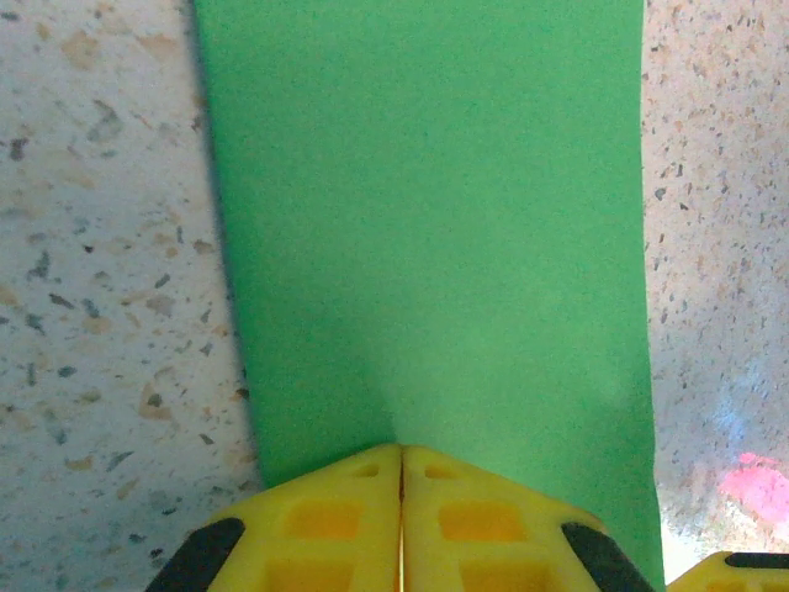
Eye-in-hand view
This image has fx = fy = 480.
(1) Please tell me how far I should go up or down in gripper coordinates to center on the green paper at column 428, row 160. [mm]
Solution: 55 mm up.
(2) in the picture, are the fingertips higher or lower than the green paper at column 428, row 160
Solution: Lower.
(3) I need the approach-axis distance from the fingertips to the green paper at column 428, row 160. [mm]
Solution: Around 21 mm.
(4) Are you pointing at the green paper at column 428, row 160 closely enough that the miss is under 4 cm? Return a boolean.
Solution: False
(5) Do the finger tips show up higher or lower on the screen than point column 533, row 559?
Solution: Higher.
